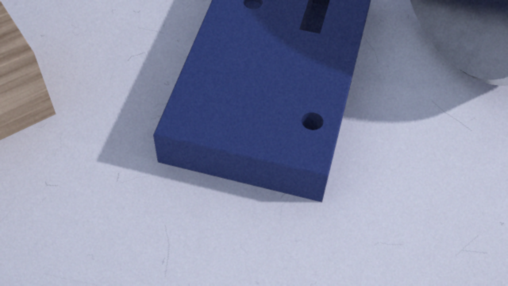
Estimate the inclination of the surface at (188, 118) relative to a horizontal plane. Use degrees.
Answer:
0
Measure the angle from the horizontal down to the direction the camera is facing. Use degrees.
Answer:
55
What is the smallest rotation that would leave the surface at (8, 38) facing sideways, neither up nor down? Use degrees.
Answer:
90
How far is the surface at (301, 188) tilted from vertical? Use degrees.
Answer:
0
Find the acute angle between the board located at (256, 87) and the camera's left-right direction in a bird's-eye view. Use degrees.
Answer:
75
